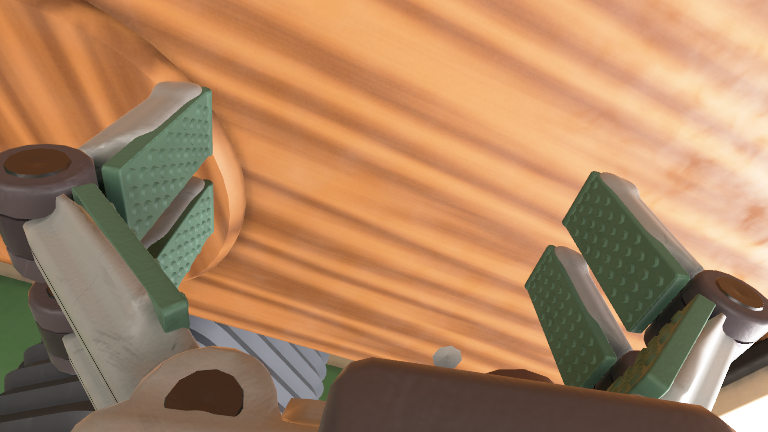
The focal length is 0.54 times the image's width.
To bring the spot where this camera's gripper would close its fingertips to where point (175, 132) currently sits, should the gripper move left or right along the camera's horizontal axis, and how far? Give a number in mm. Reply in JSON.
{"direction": "left", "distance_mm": 51}

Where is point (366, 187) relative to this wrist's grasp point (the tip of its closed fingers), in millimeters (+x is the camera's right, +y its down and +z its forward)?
(-18, -20, 226)

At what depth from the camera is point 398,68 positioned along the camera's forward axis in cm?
29.4

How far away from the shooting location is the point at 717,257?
39.4cm

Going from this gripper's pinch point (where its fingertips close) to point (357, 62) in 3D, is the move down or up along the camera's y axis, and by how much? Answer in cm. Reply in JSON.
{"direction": "up", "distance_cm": 10.2}

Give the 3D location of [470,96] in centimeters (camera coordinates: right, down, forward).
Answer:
(6.2, -8.6, 30.5)

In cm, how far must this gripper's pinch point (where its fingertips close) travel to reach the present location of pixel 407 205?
23.7

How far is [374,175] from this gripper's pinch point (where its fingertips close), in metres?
0.220

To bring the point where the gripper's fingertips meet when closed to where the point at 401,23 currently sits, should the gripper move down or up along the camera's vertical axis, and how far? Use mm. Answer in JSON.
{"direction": "up", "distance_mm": 121}

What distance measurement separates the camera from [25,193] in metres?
0.068

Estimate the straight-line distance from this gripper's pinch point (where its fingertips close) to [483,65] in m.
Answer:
0.194

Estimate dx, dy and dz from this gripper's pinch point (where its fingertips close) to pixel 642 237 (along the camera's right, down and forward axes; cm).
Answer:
(6.1, 1.0, -3.2)

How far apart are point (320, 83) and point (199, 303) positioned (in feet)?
1.018

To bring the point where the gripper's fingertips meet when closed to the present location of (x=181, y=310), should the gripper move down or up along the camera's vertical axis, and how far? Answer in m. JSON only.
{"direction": "down", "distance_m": 0.018}

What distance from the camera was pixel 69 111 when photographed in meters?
0.306

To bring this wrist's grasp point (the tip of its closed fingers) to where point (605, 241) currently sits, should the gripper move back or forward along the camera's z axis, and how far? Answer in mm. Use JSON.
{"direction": "back", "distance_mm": 20}

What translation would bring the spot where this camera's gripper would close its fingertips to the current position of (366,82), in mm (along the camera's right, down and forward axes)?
(-15, -91, 166)

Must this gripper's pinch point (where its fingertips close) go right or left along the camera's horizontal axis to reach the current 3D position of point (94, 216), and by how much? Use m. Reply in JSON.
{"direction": "left", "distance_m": 0.049}

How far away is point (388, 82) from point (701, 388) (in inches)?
10.45

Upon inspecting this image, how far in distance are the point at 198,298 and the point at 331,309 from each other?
0.150m
